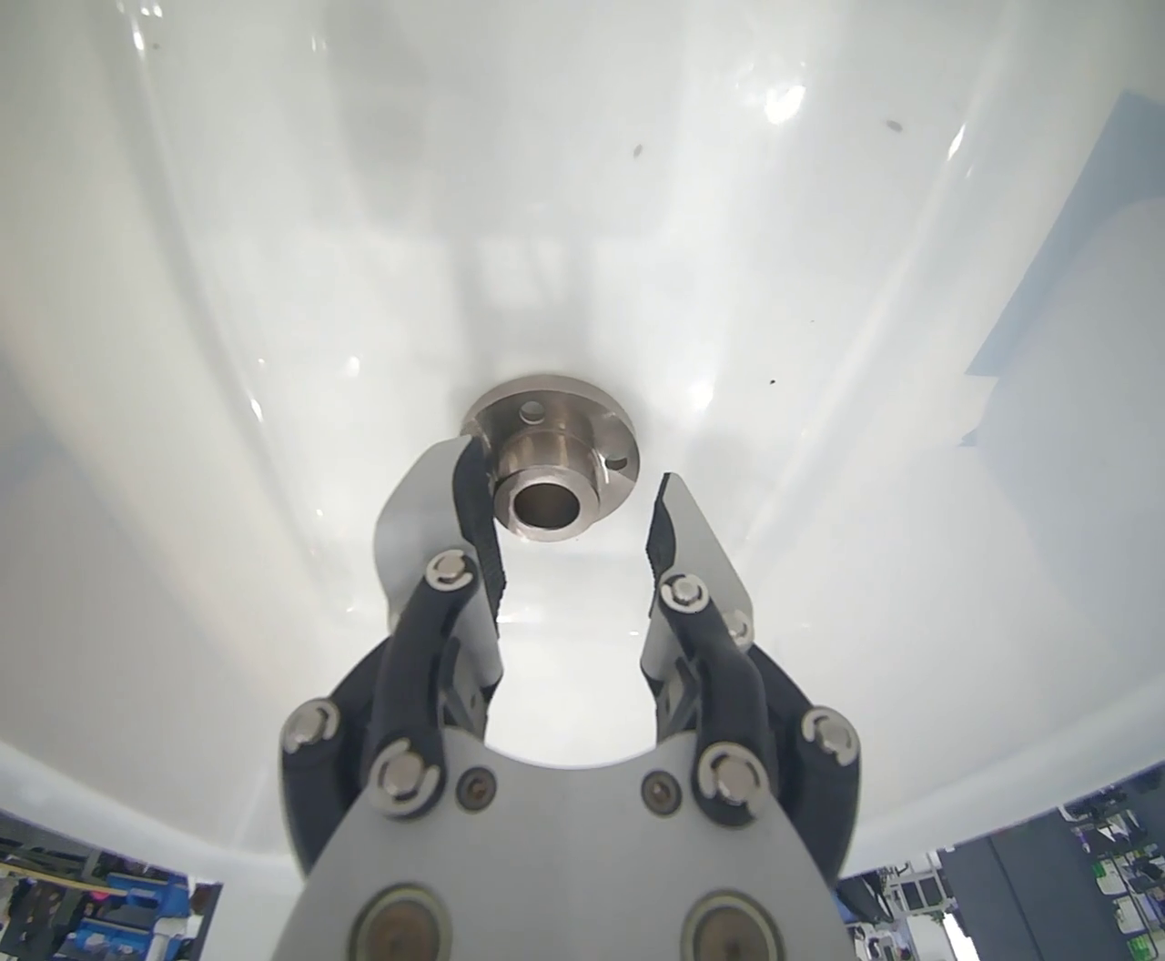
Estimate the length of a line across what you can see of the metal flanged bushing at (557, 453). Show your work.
Actual span ≈ 4.8 cm
Opposite edges: (525, 376), (588, 528)
Apparent span = √((588 - 525)² + (528 - 376)²) = 165 px
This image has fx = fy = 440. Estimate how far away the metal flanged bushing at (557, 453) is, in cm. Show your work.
Distance from the camera = focal length × actual span / apparent span = 440 × 4.8 / 165 = 12.8 cm
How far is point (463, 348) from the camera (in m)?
0.116
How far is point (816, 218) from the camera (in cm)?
9.5
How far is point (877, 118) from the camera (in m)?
0.082
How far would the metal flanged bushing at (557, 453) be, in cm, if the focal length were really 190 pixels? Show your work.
Distance from the camera = focal length × actual span / apparent span = 190 × 4.8 / 165 = 5.5 cm
